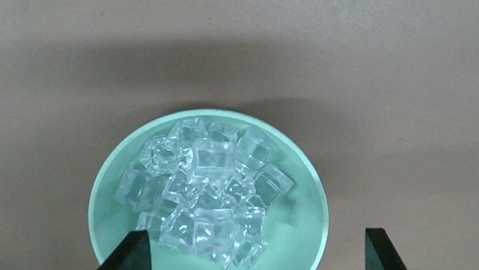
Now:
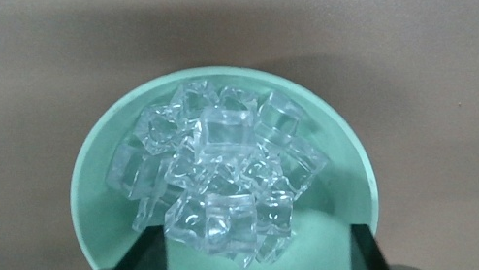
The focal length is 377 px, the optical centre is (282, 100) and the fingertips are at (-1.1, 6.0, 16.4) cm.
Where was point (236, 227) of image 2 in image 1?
[218, 234]
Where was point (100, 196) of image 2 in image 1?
[110, 210]
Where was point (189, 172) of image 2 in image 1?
[182, 190]
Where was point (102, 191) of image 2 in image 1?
[111, 206]
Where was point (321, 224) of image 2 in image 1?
[287, 236]
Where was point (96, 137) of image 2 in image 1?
[110, 164]
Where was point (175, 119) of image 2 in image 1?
[171, 148]
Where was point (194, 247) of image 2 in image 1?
[183, 251]
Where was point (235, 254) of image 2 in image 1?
[217, 256]
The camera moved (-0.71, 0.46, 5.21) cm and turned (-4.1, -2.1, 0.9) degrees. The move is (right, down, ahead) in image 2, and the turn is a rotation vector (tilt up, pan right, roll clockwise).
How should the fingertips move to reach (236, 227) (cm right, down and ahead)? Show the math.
In image 1: (218, 234)
Lens distortion: small, but the parallax is too slight for a reliable depth
Depth ≈ 19.6 cm
Right of the camera = (x − centre x) × depth / focal length = (236 − 282) × 19.6 / 377 = -2.4 cm
Down from the camera = (y − centre y) × depth / focal length = (227 − 100) × 19.6 / 377 = 6.6 cm
From the fingertips = (right, down, depth) − fingertips = (-2.4, 6.6, 19.6) − (-1.1, 6.0, 16.4) = (-1.3, 0.6, 3.2) cm
Would closing now pinch that exact spot? no
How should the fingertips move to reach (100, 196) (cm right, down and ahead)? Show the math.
In image 1: (110, 210)
Lens distortion: small
Corrected for the turn = (110, 210) rotated by (4.1, 2.1, -0.9) degrees = (131, 182)
Parallax in x = 131 − 100 = 31 px
Pixels from centre = 131 − 282 = -151 px
Depth = (focal length × move right − pixels from centre × move ahead) / parallax = (377 × (-0.71) − (-151) × 5.21) / 31 = (-267.67 − (-786.71)) / 31 = 519.04 / 31 = 16.7 cm
Right of the camera = (x − centre x) × depth / focal length = (100 − 282) × 16.7 / 377 = -8.1 cm
Down from the camera = (y − centre y) × depth / focal length = (196 − 100) × 16.7 / 377 = 4.3 cm
From the fingertips = (right, down, depth) − fingertips = (-8.1, 4.3, 16.7) − (-1.1, 6.0, 16.4) = (-7.0, -1.7, 0.3) cm
Would closing now pinch that exact spot? no
